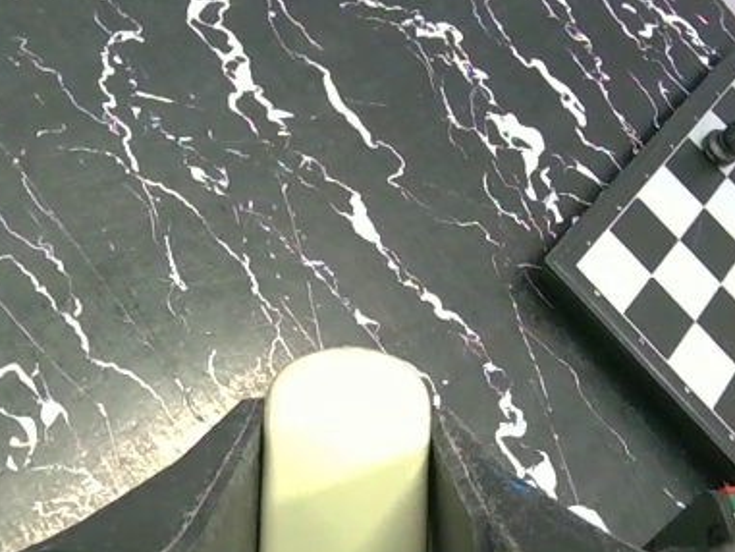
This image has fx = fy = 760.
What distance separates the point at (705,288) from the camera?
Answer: I'd estimate 43.4 cm.
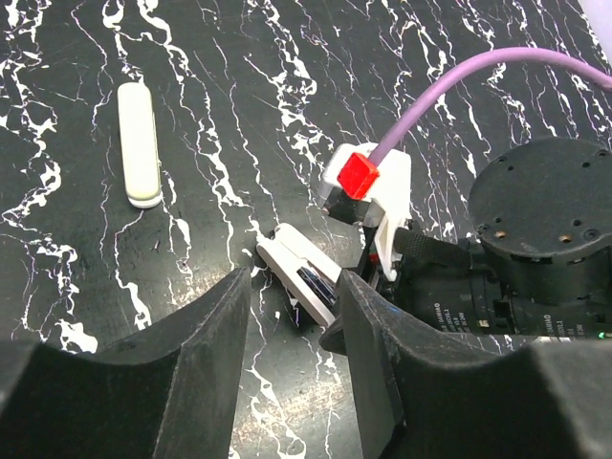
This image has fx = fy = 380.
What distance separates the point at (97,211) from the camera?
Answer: I'd estimate 34.1 cm.
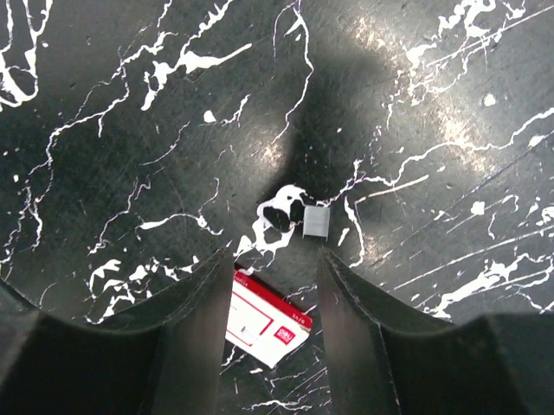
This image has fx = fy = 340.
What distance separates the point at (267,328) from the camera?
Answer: I'd estimate 19.4 cm.
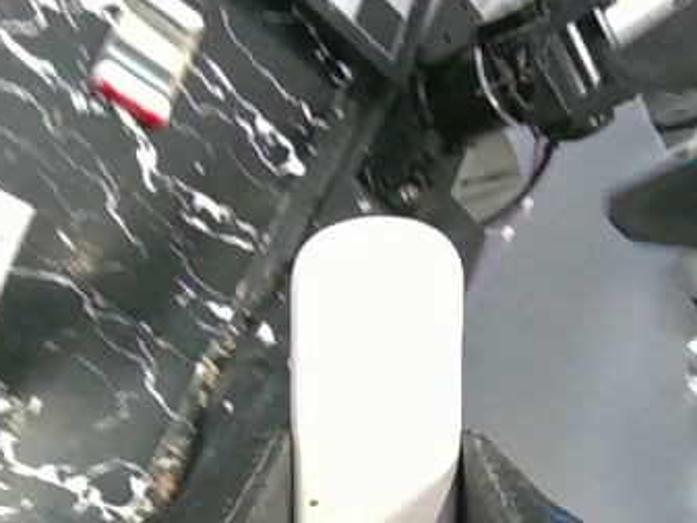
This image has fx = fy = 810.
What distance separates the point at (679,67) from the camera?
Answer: I'd estimate 14.3 cm.
